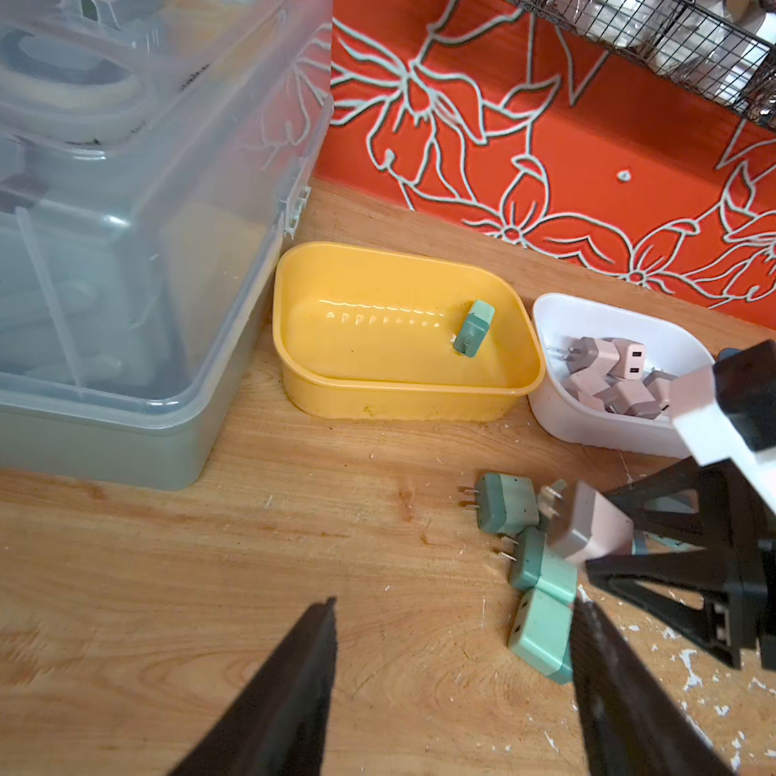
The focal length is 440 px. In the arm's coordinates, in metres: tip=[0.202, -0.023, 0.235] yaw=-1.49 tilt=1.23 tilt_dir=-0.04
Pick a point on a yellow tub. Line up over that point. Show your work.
Yellow tub: at (398, 396)
Going straight down, the gripper lands at: (323, 731)
Offset right in the image ≈ 0.016 m
Offset up in the image ≈ 0.199 m
Image right, in the arm's axes = (cos(yaw), sin(yaw)) = (cos(-1.49), sin(-1.49)) = (0.081, -0.997)
Image up, in the arm's axes = (-sin(yaw), cos(yaw)) = (0.997, 0.081)
Move = offset right × image right + offset up × image up = 0.016 × (0.081, -0.997) + 0.199 × (0.997, 0.081) = (0.200, 0.000) m
Goal = tip + move = (0.202, -0.023) + (0.200, 0.000) = (0.402, -0.023) m
Distance to move = √(0.200² + 0.000²) = 0.200 m
Already lined up (within 0.02 m)? 0.200 ≥ 0.02, so no
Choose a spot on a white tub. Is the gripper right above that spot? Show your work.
White tub: at (586, 425)
Going straight down, the gripper lands at: (323, 731)
Offset right in the image ≈ 0.200 m
Offset up in the image ≈ 0.219 m
Image right, in the arm's axes = (cos(yaw), sin(yaw)) = (cos(-1.49), sin(-1.49)) = (0.081, -0.997)
Image up, in the arm's axes = (-sin(yaw), cos(yaw)) = (0.997, 0.081)
Move = offset right × image right + offset up × image up = 0.200 × (0.081, -0.997) + 0.219 × (0.997, 0.081) = (0.235, -0.182) m
Goal = tip + move = (0.202, -0.023) + (0.235, -0.182) = (0.437, -0.205) m
Distance to move = √(0.235² + (-0.182)²) = 0.297 m
Lined up (within 0.02 m)? 0.297 ≥ 0.02, so no
